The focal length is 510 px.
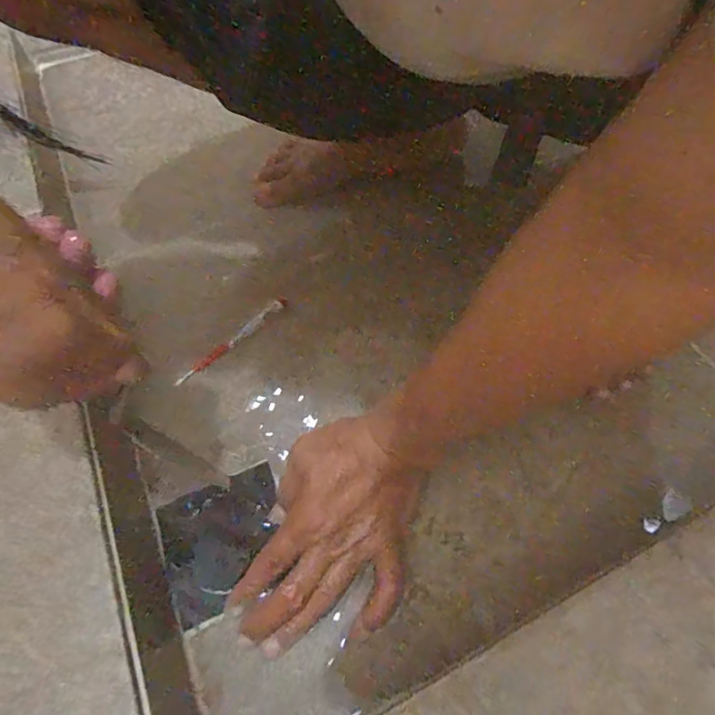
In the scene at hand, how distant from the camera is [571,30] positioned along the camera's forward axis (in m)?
0.290

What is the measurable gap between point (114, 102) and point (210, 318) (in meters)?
0.457

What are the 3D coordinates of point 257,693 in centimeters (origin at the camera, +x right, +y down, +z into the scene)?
(-7.0, 23.6, 37.0)

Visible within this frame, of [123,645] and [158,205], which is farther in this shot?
[158,205]

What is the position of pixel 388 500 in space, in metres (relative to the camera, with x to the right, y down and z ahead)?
(0.024, 0.109, 0.392)

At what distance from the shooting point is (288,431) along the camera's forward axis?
46.2 cm

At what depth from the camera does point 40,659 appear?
1.022 feet

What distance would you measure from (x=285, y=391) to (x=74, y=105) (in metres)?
0.598

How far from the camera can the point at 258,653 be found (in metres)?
0.383

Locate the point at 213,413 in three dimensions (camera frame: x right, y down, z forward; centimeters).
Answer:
(-13.2, 5.1, 48.3)

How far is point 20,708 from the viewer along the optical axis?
0.300 metres

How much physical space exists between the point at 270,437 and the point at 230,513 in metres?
0.071

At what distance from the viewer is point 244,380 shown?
501mm

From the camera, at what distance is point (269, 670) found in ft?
1.239

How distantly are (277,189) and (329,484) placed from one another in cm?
38.5

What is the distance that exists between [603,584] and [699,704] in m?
0.071

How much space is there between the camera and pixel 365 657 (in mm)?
367

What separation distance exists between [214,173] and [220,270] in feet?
0.551

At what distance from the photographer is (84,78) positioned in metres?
0.786

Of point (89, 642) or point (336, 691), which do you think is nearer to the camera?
point (89, 642)

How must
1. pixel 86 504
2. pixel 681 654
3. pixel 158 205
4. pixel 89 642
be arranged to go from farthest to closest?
pixel 158 205
pixel 86 504
pixel 89 642
pixel 681 654

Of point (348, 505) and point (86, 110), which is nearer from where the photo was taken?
point (348, 505)

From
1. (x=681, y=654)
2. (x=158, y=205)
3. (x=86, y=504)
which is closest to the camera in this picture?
(x=681, y=654)
